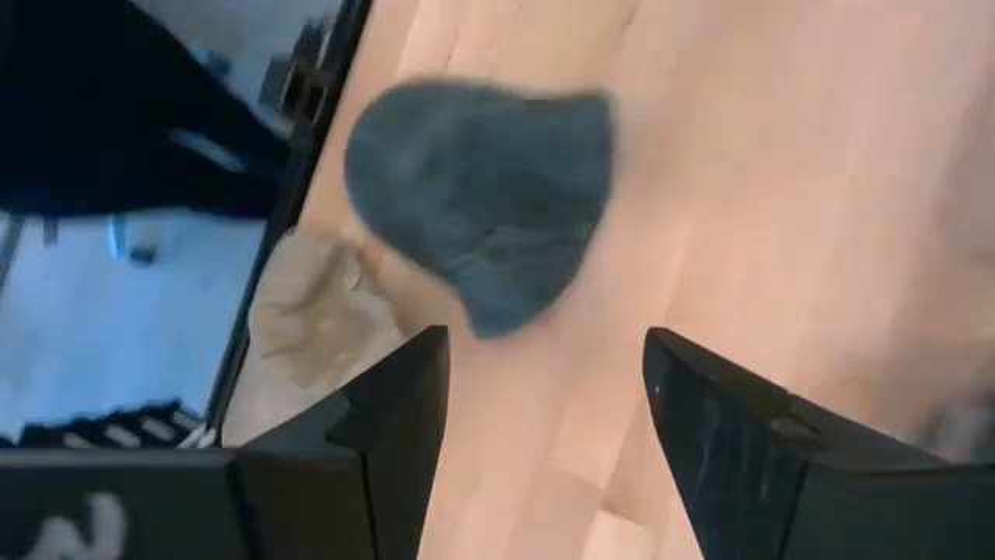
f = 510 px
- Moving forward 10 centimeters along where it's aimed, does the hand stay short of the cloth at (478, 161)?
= Yes.
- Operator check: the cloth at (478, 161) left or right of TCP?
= left
